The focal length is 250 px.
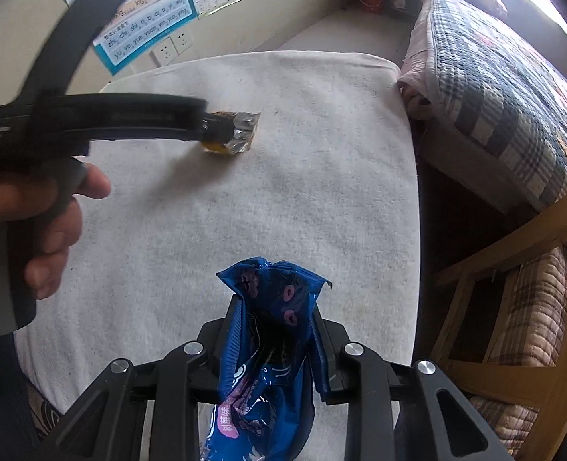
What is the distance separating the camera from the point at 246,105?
0.826ft

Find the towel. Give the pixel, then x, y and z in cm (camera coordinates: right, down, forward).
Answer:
[271, 173], at (-1.0, -5.0, 21.2)

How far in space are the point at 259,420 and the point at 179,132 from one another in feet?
0.43

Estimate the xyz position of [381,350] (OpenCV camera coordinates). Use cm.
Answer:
(7.1, 8.4, 15.0)

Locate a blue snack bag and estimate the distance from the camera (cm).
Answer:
(267,373), 9.5 cm

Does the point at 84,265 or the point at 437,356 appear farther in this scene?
the point at 437,356

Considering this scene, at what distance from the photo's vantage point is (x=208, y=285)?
0.18 meters

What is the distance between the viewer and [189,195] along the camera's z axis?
212 mm

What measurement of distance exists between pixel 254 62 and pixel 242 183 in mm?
215

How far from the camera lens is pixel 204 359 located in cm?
7.1

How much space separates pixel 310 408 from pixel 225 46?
1.15 metres

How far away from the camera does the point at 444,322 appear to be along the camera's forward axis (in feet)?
1.24

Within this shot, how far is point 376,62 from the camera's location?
0.26 m

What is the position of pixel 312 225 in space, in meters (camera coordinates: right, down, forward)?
(0.023, -0.004, 0.191)

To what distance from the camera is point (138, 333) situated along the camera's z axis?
0.17 meters

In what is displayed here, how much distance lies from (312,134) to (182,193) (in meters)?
0.14

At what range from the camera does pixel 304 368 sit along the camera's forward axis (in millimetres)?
94

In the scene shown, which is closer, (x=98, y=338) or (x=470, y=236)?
(x=98, y=338)

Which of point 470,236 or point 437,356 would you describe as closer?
point 437,356
